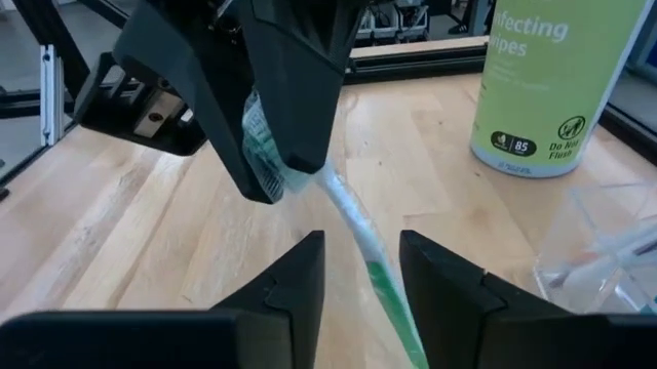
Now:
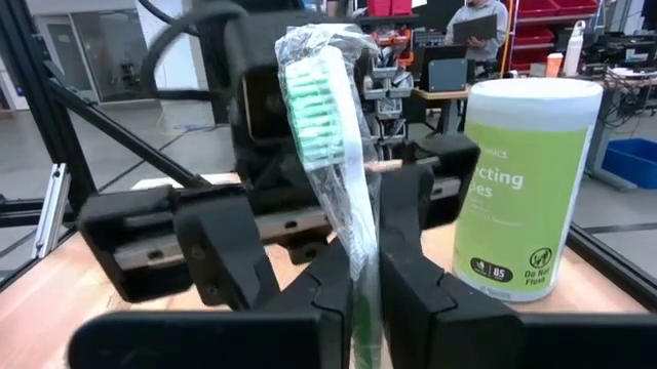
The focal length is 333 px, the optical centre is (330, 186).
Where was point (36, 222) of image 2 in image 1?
[39, 111]
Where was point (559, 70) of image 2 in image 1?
out of view
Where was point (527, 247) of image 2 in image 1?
[557, 116]
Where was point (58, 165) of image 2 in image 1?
[45, 47]
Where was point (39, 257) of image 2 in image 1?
[49, 145]
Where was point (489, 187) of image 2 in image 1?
[523, 43]
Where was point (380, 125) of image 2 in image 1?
[399, 14]
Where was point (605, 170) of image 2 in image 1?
[649, 65]
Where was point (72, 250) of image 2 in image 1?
[78, 139]
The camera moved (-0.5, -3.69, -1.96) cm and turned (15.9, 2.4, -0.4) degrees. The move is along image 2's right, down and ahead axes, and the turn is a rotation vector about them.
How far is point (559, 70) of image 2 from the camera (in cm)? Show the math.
Match in image 1: out of view, so can't triangulate
Depth by eye ~ 236.6 cm
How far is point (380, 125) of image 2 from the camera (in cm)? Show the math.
Match in image 1: (399, 14)
Lens distortion: small
With the camera's turn undone = (399, 14) rotated by (-15.9, -2.4, 0.4) degrees = (380, 120)
Disparity in y = 120 - 125 = -5 px, too small to triangulate
Depth by eye ~ 215.0 cm
